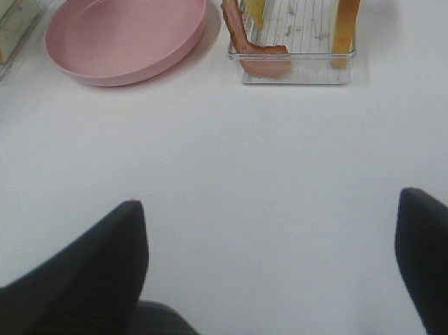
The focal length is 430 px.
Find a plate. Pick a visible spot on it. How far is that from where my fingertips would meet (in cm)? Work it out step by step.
Where the fingertips would meet: at (280, 258), depth ≈ 11.6 cm
Plate: at (126, 26), depth ≈ 56.9 cm
Ahead = object depth - fingertip depth = 56.9 - 11.6 = 45.3 cm
Right of the fingertips ≈ -18.4 cm
Down from the fingertips ≈ -15.4 cm
Distance = sqrt(ahead^2 + right^2 + down^2) = sqrt(45.3^2 + (-18.4)^2 + (-15.4)^2) = 51.3 cm
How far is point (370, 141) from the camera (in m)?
0.415
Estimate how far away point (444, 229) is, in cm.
9.3
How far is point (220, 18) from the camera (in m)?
0.567
